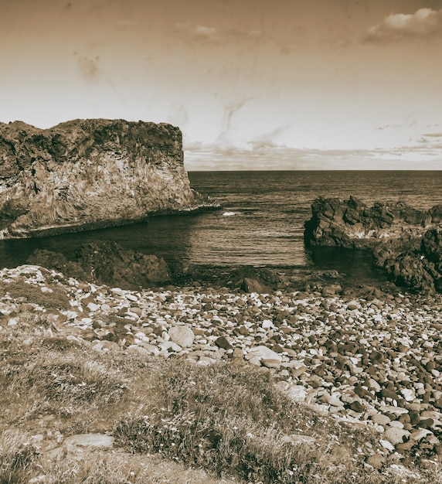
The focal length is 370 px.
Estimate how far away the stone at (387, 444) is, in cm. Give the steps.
Edge pixels: (379, 440), (393, 450)
Real size ≈ 38.2 cm
Apparent size = √((393 − 379)² + (450 − 440)²) = 17 px
Depth = focal length × real size / apparent size = 370 × 38.2 / 17 = 831.4 cm
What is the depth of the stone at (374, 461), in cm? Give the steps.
Edge pixels: (367, 460), (384, 460)
Real size ≈ 34.2 cm
Apparent size = 384 − 367 = 17 px
Depth = focal length × real size / apparent size = 370 × 34.2 / 17 = 744.4 cm
